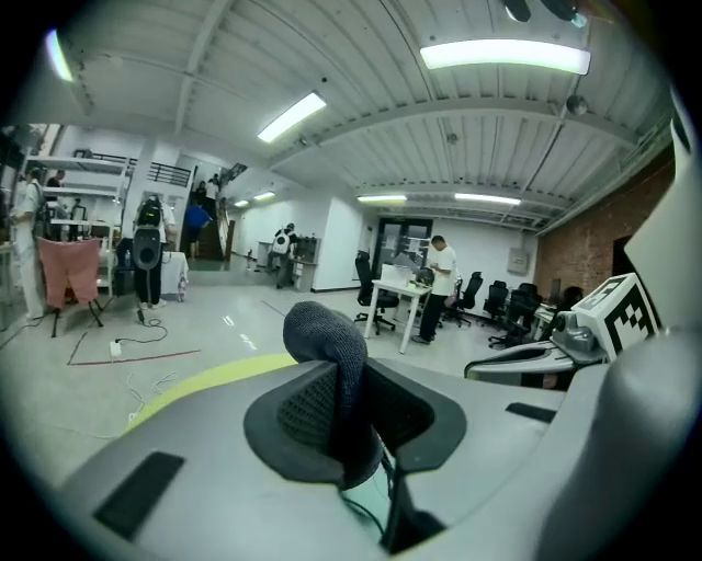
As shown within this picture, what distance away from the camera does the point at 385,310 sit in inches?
133.63

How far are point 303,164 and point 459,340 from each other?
4671mm

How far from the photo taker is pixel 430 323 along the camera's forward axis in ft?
7.131

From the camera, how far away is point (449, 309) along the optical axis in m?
3.720

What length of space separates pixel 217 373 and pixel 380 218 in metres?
6.181

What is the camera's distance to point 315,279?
396.8 centimetres

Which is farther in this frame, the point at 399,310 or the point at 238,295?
the point at 399,310

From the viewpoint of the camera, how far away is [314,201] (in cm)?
410.7

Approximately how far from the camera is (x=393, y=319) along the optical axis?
9.664ft

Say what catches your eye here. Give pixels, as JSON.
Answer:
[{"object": "rounded hump", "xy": [327, 340]}]

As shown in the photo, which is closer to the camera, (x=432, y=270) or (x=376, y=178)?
(x=432, y=270)

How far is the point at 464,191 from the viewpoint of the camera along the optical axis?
2.807 m

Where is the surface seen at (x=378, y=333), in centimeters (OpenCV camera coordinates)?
(43.2, 79.2, 224.5)

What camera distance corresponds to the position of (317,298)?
3539 millimetres

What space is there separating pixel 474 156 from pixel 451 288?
2160 mm

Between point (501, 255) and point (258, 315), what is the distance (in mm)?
5999

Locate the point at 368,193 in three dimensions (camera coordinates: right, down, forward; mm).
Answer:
(524, -2217, 4098)
